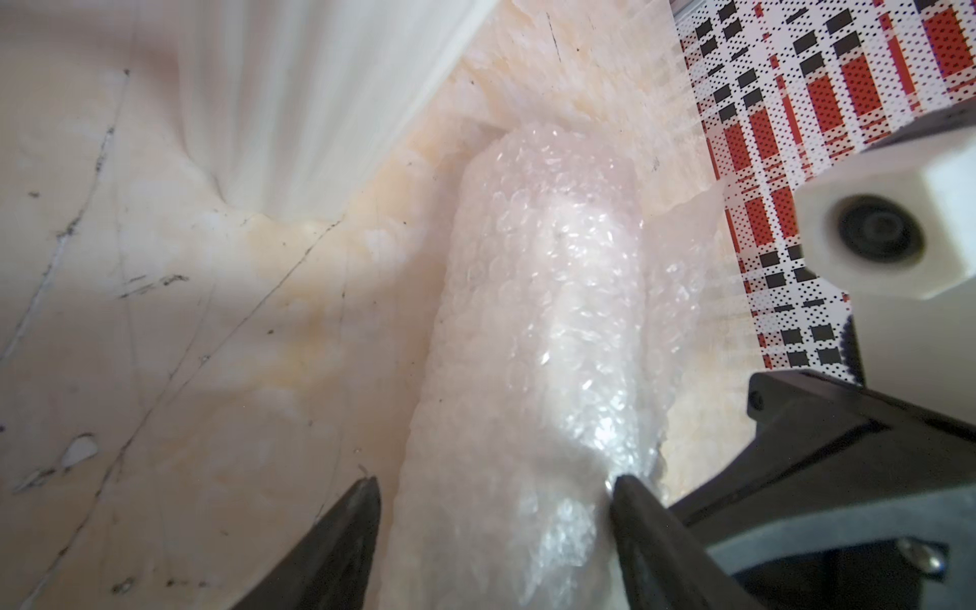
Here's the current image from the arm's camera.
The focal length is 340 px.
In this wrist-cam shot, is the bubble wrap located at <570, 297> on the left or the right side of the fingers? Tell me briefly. That's right.
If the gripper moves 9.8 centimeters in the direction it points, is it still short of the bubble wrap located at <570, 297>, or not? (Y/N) N
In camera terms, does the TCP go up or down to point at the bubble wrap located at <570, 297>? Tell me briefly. Up, in the camera frame.
